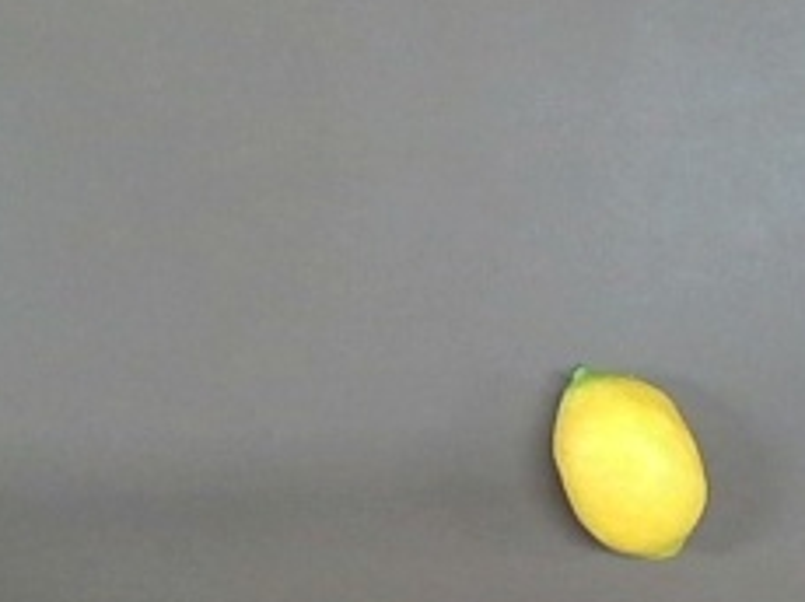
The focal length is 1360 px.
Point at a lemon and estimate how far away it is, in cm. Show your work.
Pixel: (635, 481)
Endpoints: (630, 376), (630, 554)
Size in pixels = 554 - 376 = 178 px
Actual size ~ 7.8 cm
Depth = focal length * actual size / size in pixels = 1360 * 7.8 / 178 = 59.6 cm
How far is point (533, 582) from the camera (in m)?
0.637
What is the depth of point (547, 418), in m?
0.628
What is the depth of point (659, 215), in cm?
61.6
